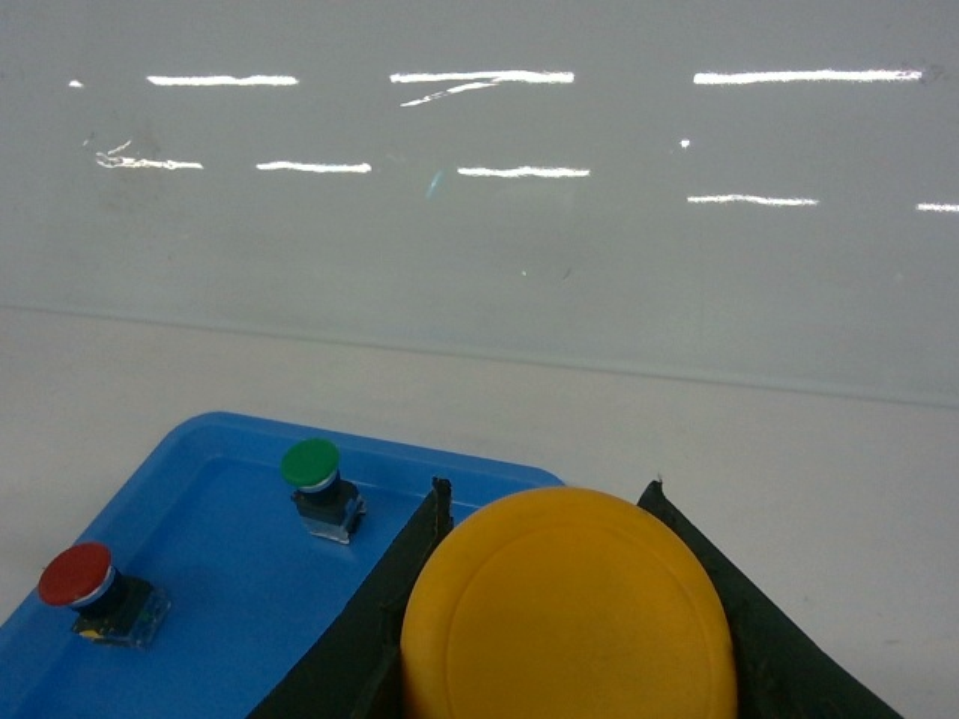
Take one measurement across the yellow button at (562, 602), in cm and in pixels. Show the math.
Actual size ≈ 3.7 cm
Edges: (409, 602), (719, 602)
Size in the image = 719 − 409 = 310 px
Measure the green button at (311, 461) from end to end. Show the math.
Actual size ≈ 3.6 cm
Edges: (283, 476), (337, 449)
Size in the image = √((337 − 283)² + (476 − 449)²) = 60 px
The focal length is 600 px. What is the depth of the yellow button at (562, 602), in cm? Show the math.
Depth = focal length × actual size / size in the image = 600 × 3.7 / 310 = 7.2 cm
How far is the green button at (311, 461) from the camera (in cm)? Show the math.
Depth = focal length × actual size / size in the image = 600 × 3.6 / 60 = 36.0 cm
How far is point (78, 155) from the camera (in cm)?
61.0
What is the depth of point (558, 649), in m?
0.064
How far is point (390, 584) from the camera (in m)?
0.074
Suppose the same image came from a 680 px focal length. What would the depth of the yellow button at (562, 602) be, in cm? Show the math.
Depth = focal length × actual size / size in the image = 680 × 3.7 / 310 = 8.1 cm
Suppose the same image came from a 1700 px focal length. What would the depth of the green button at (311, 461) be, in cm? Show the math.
Depth = focal length × actual size / size in the image = 1700 × 3.6 / 60 = 102.0 cm
